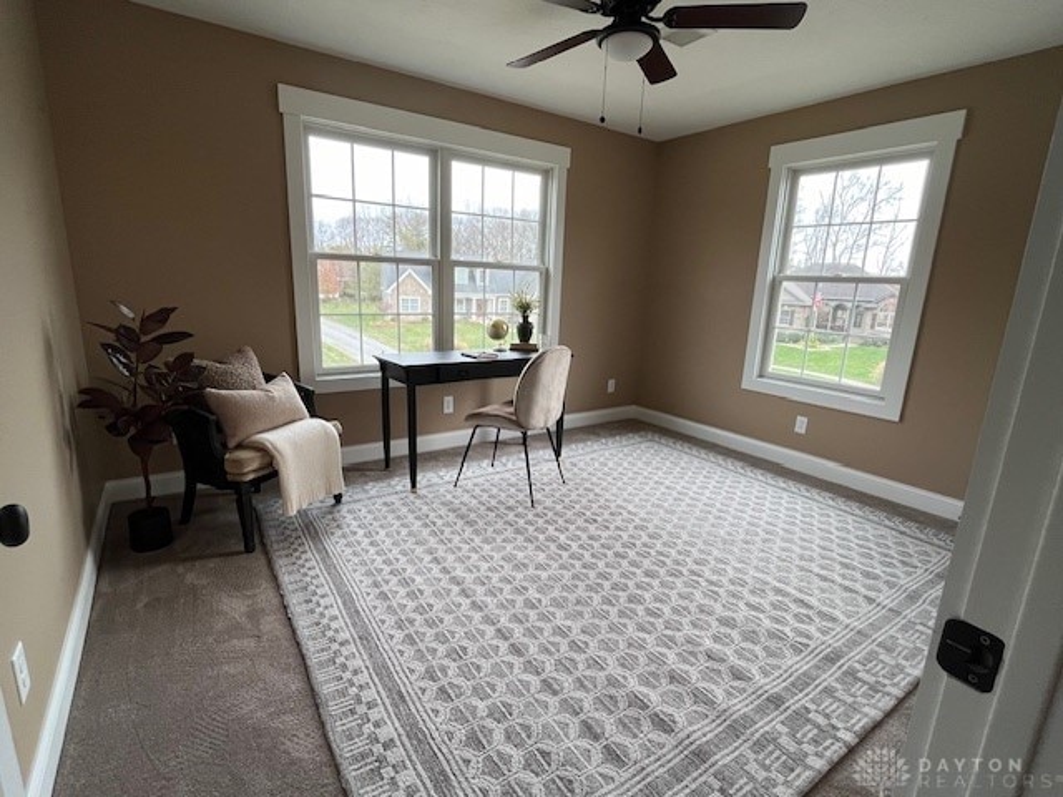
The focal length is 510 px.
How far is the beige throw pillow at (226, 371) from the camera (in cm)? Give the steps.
Opposite edges: (194, 363), (259, 364)
Physical span ≈ 33.4 cm
Span in pixels = sqrt((259 - 194)^2 + (364 - 363)^2) = 65 px
Distance from the camera = focal length * physical span / span in pixels = 510 * 33.4 / 65 = 262.1 cm
